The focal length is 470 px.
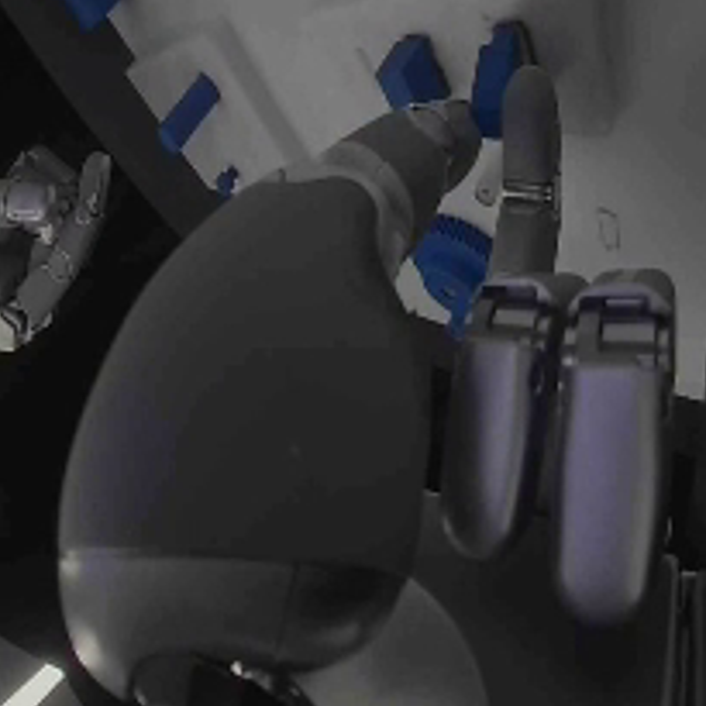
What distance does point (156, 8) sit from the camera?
0.234m

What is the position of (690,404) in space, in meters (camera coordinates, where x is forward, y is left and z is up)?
(0.220, -0.190, -0.033)

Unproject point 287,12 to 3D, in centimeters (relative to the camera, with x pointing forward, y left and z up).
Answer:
(17.6, 3.2, 11.6)

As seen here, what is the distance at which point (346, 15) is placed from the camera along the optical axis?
0.484ft

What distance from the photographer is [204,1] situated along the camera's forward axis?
0.667ft

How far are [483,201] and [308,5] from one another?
9.7 centimetres

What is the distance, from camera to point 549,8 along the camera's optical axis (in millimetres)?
101

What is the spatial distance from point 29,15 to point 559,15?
56.8cm

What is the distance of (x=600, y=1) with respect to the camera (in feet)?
0.319

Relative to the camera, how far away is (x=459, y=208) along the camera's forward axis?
0.694 feet

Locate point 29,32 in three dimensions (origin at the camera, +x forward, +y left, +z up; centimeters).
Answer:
(45.0, 42.3, 28.9)

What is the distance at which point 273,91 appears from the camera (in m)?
0.229

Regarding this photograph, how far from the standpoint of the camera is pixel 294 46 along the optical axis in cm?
19.2

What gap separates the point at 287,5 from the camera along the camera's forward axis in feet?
0.568

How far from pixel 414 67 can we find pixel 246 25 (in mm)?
112
